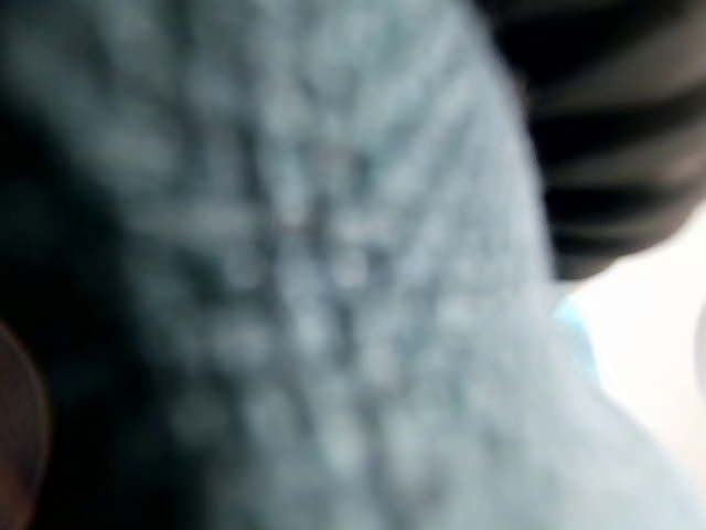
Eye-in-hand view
| pixel x=79, y=244 depth (from camera) | 3.9 cm. |
| closest to lens, pixel x=348, y=417 or pixel x=437, y=77 | Pixel x=348, y=417. |
| pixel x=669, y=42 camera depth | 7.6 cm. |
| pixel x=303, y=31 camera range | 5.4 cm. |
| Distance (pixel x=669, y=42, pixel x=79, y=244) | 11.9 cm. |
